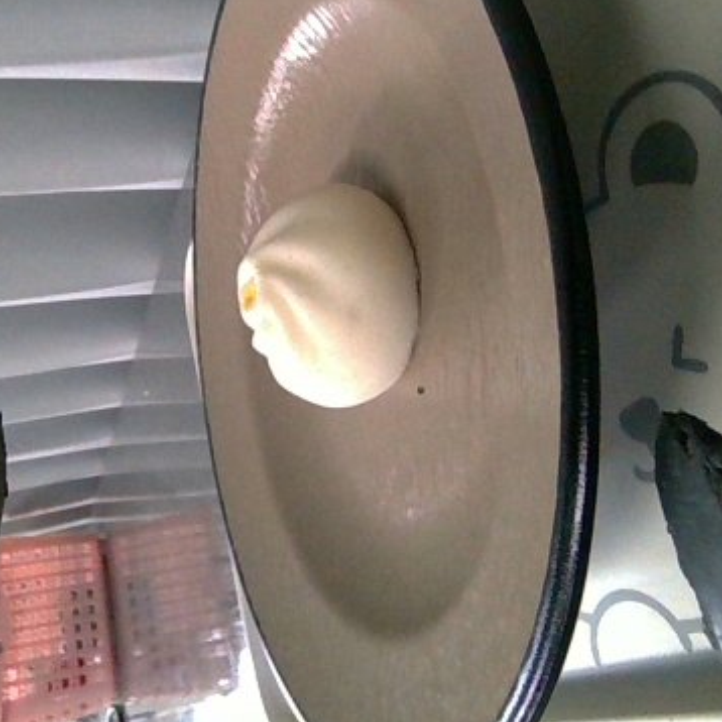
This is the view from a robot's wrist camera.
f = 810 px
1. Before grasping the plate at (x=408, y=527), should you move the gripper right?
yes
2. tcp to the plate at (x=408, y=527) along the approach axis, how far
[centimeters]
7 centimeters
